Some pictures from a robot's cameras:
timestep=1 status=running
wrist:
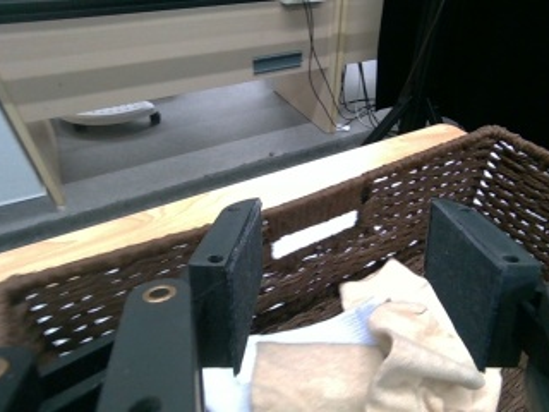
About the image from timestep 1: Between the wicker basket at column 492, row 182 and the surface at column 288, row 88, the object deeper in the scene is the surface at column 288, row 88.
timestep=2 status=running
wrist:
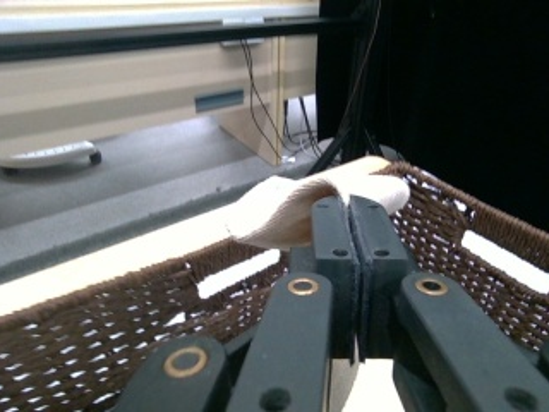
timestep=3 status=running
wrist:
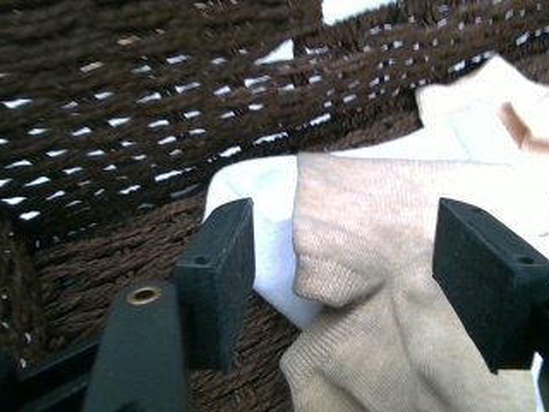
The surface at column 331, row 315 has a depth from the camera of 0.12 meters.
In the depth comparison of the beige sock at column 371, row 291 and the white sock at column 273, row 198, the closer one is the beige sock.
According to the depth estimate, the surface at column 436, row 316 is 0.11 meters from the camera.
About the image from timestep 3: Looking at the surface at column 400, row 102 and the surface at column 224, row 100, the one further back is the surface at column 400, row 102.
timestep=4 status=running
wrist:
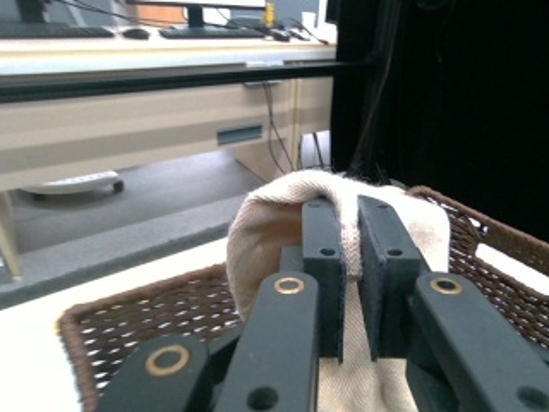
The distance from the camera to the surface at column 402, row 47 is 1.42 meters.
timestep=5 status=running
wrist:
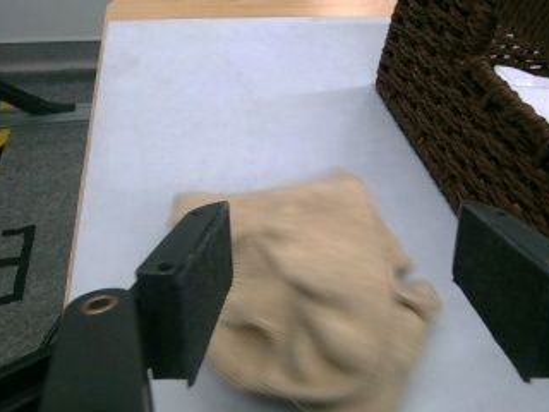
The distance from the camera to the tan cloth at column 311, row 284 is 0.15 meters.
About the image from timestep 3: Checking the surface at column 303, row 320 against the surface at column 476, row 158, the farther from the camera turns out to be the surface at column 476, row 158.
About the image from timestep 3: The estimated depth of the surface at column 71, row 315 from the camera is 0.16 meters.
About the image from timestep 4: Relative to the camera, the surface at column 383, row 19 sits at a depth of 1.39 meters.
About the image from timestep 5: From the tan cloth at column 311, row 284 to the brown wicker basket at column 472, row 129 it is 0.12 meters.
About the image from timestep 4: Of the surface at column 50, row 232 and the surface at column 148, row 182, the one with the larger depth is the surface at column 148, row 182.
